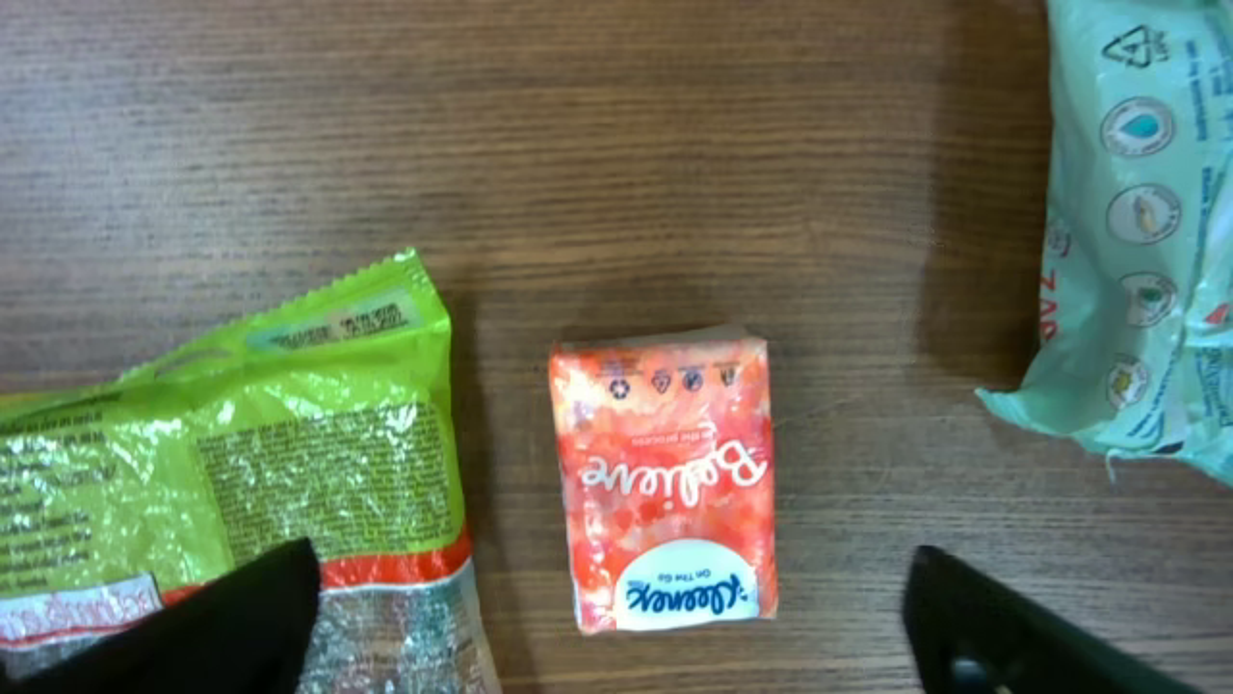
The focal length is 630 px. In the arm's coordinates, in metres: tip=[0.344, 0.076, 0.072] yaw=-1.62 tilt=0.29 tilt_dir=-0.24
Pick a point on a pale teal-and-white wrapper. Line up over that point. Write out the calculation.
Pale teal-and-white wrapper: at (1124, 392)
Going straight down, the gripper lands at: (598, 459)
Error right in the image ≈ 0.116 m
Error up in the image ≈ 0.019 m
Image right, in the arm's axes = (cos(yaw), sin(yaw)) = (cos(-1.62), sin(-1.62)) = (-0.049, -0.999)
Image up, in the arm's axes = (-sin(yaw), cos(yaw)) = (0.999, -0.049)
Move = error right * image right + error up * image up = 0.116 * (-0.049, -0.999) + 0.019 * (0.999, -0.049) = (0.013, -0.117) m
Goal = tip + move = (0.344, 0.076) + (0.013, -0.117) = (0.357, -0.041) m
Length of the move = sqrt(0.013^2 + (-0.117)^2) = 0.118 m
Already lined up (within 0.02 m)? 0.118 >= 0.02, so no
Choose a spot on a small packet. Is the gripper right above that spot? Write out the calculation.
Small packet: at (661, 398)
Going straight down, the gripper lands at: (598, 459)
Error right in the image ≈ 0.015 m
Error up in the image ≈ 0.016 m
Image right, in the arm's axes = (cos(yaw), sin(yaw)) = (cos(-1.62), sin(-1.62)) = (-0.049, -0.999)
Image up, in the arm's axes = (-sin(yaw), cos(yaw)) = (0.999, -0.049)
Move = error right * image right + error up * image up = 0.015 * (-0.049, -0.999) + 0.016 * (0.999, -0.049) = (0.015, -0.016) m
Goal = tip + move = (0.344, 0.076) + (0.015, -0.016) = (0.359, 0.060) m
Length of the move = sqrt(0.015^2 + (-0.016)^2) = 0.022 m
Lined up (within 0.02 m)? 0.022 >= 0.02, so no
